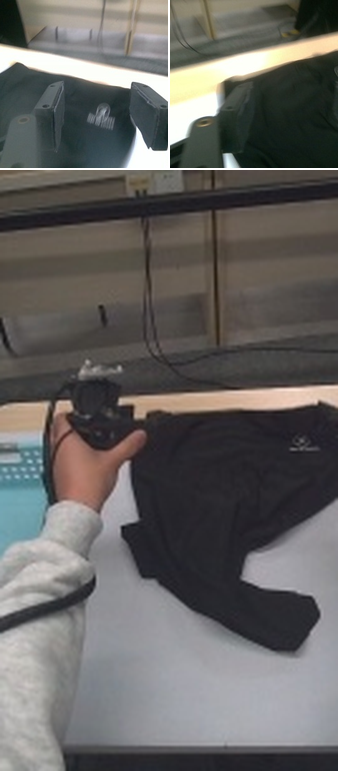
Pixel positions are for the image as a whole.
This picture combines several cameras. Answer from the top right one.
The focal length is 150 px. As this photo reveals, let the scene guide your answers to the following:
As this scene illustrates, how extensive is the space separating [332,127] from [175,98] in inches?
10.61

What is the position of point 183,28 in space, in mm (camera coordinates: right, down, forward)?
(-637, -514, 1510)

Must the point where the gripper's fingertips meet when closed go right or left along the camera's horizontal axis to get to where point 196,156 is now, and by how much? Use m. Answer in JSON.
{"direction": "left", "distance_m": 0.048}

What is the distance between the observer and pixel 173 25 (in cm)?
153.9

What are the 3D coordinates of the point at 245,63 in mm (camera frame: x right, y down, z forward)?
(-18, -46, 349)

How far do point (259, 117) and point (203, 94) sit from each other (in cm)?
11.3

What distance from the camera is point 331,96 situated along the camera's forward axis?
0.856 feet

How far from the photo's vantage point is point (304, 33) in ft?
4.769

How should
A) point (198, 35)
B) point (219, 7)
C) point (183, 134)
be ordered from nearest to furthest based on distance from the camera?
point (183, 134), point (219, 7), point (198, 35)

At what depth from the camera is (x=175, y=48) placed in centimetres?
134.7

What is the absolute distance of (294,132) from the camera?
227 millimetres

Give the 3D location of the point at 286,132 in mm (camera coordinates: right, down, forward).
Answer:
(50, 75, 227)

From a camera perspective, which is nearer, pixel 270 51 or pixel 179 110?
pixel 179 110

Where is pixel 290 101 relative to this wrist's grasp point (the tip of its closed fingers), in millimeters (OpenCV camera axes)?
(36, 24, 153)

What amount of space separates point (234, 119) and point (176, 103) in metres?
0.238

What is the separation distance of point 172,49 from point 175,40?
0.380 ft

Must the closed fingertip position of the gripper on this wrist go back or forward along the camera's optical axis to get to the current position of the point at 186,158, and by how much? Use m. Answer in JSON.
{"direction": "back", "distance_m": 0.055}

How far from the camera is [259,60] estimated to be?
356 mm

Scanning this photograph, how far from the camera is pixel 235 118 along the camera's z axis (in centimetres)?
7.1

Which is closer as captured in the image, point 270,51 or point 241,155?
point 241,155

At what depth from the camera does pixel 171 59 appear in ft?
4.163

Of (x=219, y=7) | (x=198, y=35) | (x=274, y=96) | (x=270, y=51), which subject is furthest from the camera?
(x=198, y=35)

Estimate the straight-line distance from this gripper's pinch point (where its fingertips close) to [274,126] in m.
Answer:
0.137

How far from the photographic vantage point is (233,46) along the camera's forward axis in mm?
1391

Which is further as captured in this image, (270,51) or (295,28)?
(295,28)

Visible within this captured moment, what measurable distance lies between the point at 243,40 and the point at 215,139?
1461 millimetres

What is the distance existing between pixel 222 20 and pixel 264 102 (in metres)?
1.571
